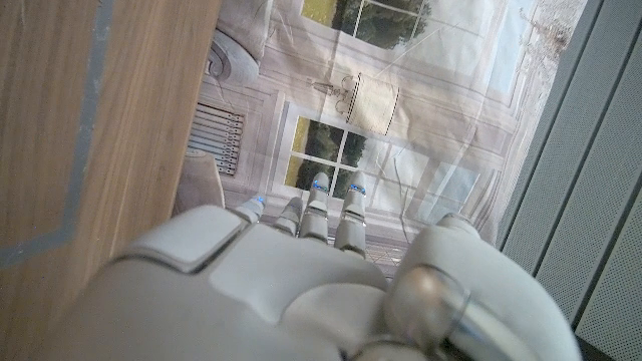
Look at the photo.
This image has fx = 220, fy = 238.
### please estimate depth for pixel 84,15
(Unit: metres) Return JSON.
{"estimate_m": 0.205}

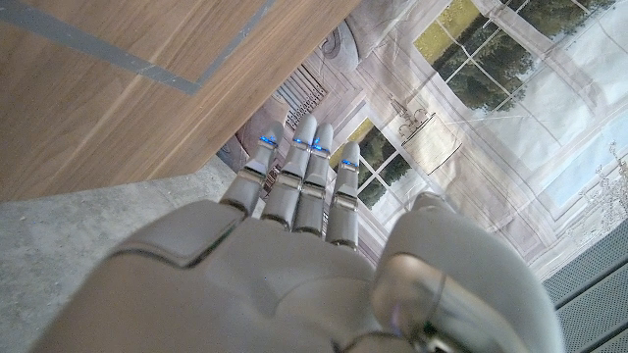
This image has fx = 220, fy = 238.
### please estimate depth for pixel 215,116
(Unit: metres) Return JSON.
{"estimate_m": 0.459}

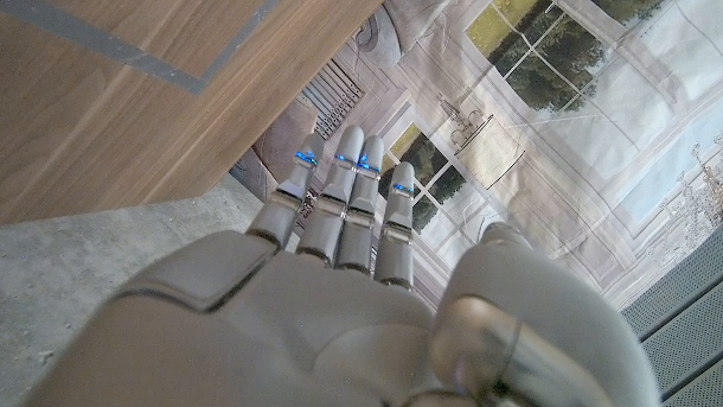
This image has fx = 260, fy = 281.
### please estimate depth for pixel 77,91
(Unit: metres) Return JSON.
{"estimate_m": 0.239}

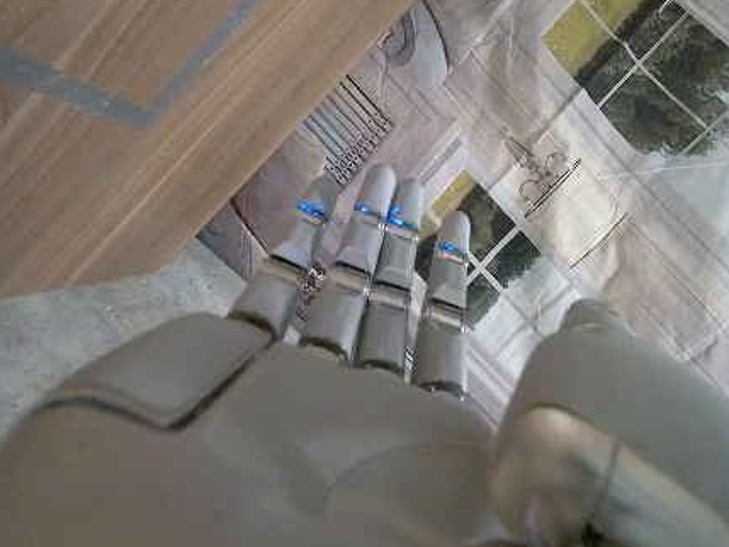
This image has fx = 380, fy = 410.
### please estimate depth for pixel 194,204
(Unit: metres) Return JSON.
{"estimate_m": 0.538}

